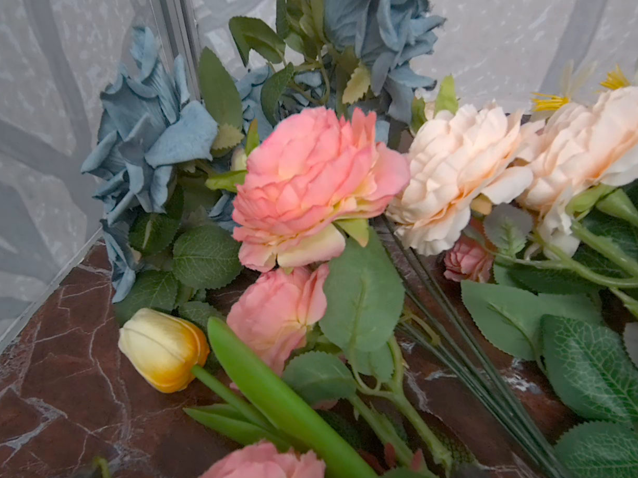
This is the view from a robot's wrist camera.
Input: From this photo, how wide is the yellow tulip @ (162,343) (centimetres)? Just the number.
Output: 4.0
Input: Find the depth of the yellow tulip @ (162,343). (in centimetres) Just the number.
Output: 16.1
